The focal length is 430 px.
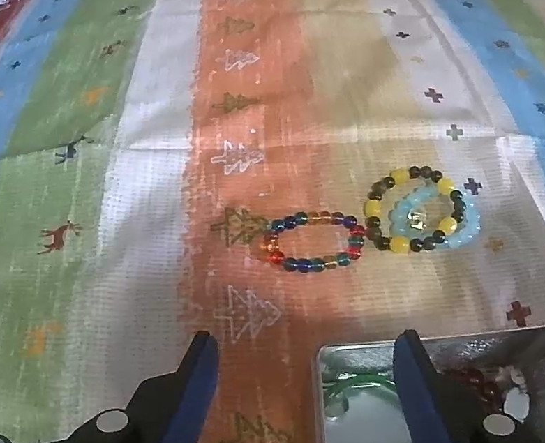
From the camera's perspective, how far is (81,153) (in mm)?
337

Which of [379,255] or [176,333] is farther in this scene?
[379,255]

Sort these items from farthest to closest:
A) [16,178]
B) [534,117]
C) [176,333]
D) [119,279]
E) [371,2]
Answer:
[371,2] → [534,117] → [16,178] → [119,279] → [176,333]

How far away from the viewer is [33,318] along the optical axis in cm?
25.6

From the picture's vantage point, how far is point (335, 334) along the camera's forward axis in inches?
10.34

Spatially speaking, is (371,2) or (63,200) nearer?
(63,200)

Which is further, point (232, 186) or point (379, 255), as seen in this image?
point (232, 186)

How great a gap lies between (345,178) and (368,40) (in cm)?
20.7

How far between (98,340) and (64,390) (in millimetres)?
40

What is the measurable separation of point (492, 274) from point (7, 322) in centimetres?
35.1

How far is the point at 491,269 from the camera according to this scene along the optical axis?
0.286 metres

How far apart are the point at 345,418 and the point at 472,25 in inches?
20.20

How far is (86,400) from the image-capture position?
0.225m

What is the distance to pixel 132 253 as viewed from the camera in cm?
28.7

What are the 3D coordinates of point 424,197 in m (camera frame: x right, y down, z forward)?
(0.118, -0.019, 0.319)

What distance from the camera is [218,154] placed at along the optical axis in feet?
1.130

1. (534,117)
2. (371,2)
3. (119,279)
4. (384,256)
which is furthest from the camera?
(371,2)

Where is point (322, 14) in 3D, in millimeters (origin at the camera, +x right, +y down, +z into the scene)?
(57, -249, 472)

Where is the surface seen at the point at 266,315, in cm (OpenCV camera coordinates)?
(-0.4, 5.9, 26.7)

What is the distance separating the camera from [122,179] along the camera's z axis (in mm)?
323

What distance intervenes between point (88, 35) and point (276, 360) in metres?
0.428

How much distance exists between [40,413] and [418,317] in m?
0.252

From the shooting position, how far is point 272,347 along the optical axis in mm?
255
